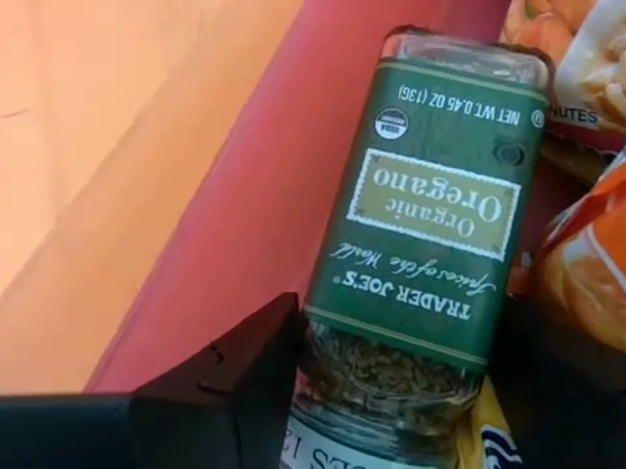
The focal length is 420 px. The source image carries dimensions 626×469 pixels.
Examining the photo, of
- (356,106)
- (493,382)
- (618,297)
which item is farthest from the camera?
(356,106)

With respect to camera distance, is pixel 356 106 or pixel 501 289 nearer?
pixel 501 289

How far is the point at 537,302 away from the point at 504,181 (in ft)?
0.09

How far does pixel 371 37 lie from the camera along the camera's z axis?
13.7 cm

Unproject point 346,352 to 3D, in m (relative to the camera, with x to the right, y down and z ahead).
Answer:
(0.007, 0.024, 0.086)

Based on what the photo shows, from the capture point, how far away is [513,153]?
3.30 inches

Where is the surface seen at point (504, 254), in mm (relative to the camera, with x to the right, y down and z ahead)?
(39, 4, 82)

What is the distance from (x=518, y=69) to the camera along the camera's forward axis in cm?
8.7

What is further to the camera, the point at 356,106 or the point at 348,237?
the point at 356,106

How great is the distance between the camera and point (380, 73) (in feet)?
0.30

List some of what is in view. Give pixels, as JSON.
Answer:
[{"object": "red bin", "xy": [209, 196]}]

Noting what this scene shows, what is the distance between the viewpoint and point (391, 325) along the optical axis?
3.32 inches

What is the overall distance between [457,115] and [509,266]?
34 millimetres

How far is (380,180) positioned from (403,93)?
0.02 m

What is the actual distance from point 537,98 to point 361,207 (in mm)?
44

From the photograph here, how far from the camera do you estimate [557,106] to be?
3.88 inches

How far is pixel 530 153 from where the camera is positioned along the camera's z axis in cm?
8.4

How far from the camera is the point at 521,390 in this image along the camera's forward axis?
0.08 meters
